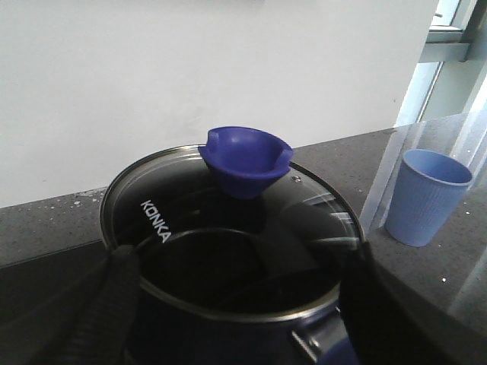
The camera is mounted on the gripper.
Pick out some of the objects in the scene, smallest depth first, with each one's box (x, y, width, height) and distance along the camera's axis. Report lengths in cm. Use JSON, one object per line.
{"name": "black cooking pot", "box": [101, 146, 262, 219], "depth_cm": 19.1}
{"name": "blue cup", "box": [199, 126, 95, 73], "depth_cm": 24.2}
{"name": "blue cup", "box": [384, 149, 89, 97], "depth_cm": 42.5}

